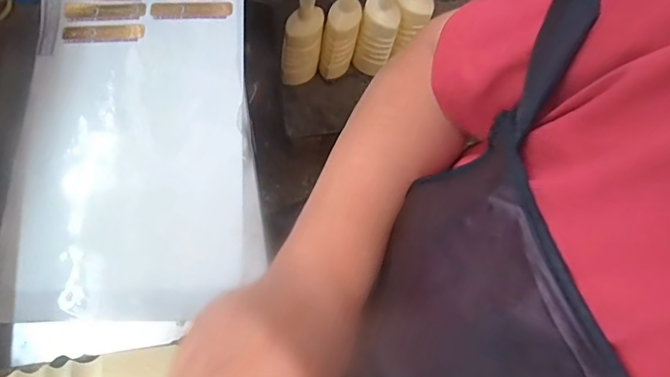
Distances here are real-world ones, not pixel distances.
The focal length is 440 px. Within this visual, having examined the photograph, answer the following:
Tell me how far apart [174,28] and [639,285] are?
466mm

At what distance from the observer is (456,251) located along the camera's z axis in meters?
0.239

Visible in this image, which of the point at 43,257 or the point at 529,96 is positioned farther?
the point at 43,257

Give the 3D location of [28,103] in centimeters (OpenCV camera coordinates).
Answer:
(-33.5, -9.3, 43.3)

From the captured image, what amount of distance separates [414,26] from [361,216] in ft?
2.638

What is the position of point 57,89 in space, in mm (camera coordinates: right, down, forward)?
(-306, -110, 442)

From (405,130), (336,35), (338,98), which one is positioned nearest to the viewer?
(405,130)

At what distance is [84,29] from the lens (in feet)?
1.511

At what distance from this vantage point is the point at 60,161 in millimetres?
426

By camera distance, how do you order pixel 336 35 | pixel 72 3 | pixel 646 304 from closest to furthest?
pixel 646 304, pixel 72 3, pixel 336 35

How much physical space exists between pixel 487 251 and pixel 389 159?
0.350 feet

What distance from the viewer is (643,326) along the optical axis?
7.20 inches

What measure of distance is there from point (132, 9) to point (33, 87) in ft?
0.468

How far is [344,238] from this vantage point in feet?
0.952

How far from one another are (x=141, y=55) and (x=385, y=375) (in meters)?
0.405

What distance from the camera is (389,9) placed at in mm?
938

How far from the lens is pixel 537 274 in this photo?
0.207 metres

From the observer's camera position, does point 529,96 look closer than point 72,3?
Yes

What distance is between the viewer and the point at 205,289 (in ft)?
1.317

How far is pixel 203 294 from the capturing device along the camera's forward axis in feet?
1.308

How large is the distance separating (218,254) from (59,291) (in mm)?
152

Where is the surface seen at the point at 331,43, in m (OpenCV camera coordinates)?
(-0.015, -0.314, 0.961)

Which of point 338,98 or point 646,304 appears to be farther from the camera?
point 338,98
